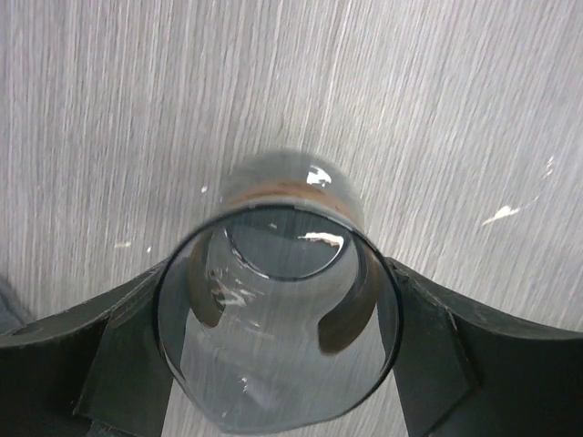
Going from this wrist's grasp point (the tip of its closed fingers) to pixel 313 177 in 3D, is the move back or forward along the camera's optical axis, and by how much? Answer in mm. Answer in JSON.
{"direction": "forward", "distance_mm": 70}

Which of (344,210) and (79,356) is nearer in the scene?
(79,356)

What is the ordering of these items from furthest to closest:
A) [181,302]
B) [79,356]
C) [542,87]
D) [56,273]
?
[56,273]
[542,87]
[181,302]
[79,356]

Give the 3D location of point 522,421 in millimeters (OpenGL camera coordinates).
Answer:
(40, -35, -61)

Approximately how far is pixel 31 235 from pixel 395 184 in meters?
0.238

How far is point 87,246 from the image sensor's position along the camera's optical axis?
0.234 m

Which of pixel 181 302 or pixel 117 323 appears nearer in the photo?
pixel 117 323

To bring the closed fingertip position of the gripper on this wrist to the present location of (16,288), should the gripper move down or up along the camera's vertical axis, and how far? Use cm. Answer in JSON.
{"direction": "down", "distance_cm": 2.8}

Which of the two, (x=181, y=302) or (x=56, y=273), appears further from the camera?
(x=56, y=273)

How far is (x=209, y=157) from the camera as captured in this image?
219mm

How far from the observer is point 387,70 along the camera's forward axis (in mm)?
204

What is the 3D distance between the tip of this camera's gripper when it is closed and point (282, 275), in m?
0.078

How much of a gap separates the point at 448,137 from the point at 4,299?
0.309 m

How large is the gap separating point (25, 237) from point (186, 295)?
0.168 meters

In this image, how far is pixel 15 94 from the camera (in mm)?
212

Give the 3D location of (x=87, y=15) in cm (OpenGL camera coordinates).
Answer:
(-11.6, 11.7, -20.1)

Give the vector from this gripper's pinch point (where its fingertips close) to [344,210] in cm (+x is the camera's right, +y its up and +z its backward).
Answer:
(3.6, 2.4, -7.3)

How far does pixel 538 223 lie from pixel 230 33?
220mm

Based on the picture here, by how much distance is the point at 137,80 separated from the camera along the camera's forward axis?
20.9cm

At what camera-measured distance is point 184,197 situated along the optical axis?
0.738 ft

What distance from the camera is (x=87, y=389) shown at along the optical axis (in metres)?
0.069

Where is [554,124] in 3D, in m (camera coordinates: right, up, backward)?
(0.155, 0.057, -0.209)

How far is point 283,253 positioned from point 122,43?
0.509 ft

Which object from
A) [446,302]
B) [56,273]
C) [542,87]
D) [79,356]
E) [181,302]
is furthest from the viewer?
[56,273]

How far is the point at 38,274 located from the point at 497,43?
321 millimetres

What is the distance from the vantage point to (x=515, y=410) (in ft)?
0.202

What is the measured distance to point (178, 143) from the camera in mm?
217
